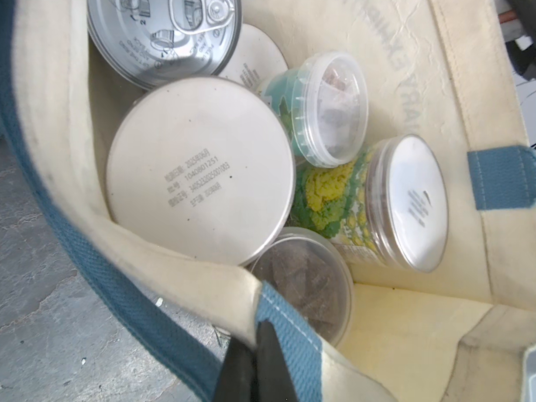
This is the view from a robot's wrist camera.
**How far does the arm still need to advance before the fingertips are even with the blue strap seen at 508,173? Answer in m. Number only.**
0.10

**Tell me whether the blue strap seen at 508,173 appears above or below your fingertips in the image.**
above

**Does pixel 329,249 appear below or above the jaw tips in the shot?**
above

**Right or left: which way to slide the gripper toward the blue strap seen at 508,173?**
right

